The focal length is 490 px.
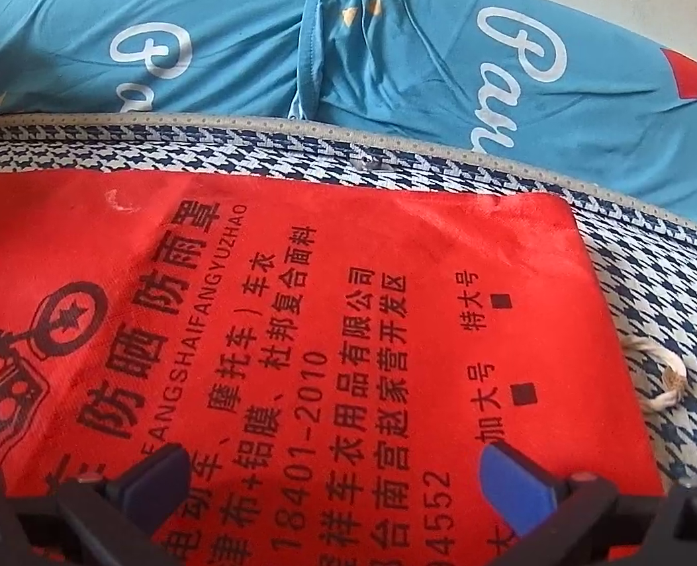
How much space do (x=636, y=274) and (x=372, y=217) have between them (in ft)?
0.616

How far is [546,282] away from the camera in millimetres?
246

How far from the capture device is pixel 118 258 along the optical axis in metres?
0.229

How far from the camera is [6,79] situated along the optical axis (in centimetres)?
37.7

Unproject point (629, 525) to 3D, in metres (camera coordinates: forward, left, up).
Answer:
(0.073, -0.053, -0.044)

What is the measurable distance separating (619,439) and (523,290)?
0.096 m

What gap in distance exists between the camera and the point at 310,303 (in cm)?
22.7

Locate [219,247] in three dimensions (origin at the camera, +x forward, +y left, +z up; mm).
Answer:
(248, 66, 19)

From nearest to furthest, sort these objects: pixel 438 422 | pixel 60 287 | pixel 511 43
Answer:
1. pixel 438 422
2. pixel 60 287
3. pixel 511 43

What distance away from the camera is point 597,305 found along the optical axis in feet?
0.748

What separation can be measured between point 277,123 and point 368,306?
20.7 centimetres

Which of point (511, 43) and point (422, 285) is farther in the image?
point (511, 43)

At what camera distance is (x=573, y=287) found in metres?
0.239

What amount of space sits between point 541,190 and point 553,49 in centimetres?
12.6

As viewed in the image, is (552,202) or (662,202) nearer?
(552,202)

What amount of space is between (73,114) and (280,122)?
200 millimetres

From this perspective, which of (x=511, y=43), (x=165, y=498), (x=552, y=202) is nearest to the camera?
(x=165, y=498)

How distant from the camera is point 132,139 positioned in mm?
382

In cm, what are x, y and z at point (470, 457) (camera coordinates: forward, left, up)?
(17.2, -4.6, -6.4)

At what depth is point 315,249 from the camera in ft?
0.836

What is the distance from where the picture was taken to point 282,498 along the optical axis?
149 mm

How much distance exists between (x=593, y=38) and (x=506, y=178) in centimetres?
16.2

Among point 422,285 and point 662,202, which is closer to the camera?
point 422,285
